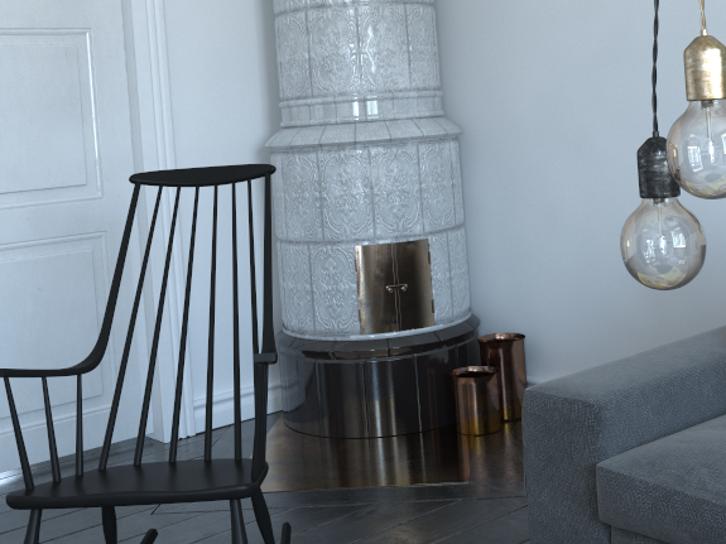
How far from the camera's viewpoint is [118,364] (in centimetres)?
408

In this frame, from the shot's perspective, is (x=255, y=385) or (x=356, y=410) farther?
(x=356, y=410)

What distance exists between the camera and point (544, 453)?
2.46 metres

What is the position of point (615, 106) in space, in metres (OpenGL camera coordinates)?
(0.84, 0.54, -3.61)

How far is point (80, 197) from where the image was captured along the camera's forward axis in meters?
3.94

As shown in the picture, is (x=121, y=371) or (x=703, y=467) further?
(x=121, y=371)

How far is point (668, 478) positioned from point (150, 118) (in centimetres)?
243

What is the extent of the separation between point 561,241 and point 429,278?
1.58ft

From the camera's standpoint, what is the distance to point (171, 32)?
4042mm

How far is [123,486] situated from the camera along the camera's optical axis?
2376 mm

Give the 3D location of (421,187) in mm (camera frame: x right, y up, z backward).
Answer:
(204, 298, -3903)

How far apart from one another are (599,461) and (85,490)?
1.06 m

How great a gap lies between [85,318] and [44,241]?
309 millimetres

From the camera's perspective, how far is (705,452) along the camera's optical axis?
2.25 m

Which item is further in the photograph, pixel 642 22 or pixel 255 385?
pixel 642 22

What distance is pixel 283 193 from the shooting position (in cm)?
403

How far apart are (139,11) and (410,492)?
191cm

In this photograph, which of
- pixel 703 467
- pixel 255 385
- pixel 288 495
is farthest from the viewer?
pixel 288 495

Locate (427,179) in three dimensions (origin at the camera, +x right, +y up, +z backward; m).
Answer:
(0.23, 0.33, -3.92)

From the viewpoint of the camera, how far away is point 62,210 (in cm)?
391

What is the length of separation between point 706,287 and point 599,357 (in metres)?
0.54

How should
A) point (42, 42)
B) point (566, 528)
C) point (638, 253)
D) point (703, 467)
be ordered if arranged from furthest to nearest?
1. point (42, 42)
2. point (566, 528)
3. point (703, 467)
4. point (638, 253)

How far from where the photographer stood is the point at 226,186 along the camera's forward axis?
4.23 m
